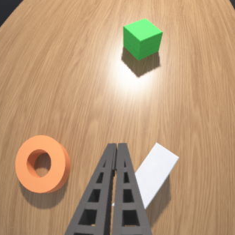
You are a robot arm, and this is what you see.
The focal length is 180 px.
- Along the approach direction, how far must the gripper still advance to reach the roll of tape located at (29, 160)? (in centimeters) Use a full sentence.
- In the gripper's forward direction, the gap from the tips to the roll of tape located at (29, 160) measures 4.7 cm.
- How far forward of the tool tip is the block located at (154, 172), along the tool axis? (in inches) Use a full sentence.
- The approach depth from the fingertips to the block located at (154, 172) is about 0.9 in.
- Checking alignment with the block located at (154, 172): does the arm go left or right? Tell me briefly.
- The block located at (154, 172) lies to the gripper's right.
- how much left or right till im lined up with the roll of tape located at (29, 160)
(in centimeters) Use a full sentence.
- Centering the tool tip on the roll of tape located at (29, 160) calls for a sideways translation of 10.9 cm to the left.
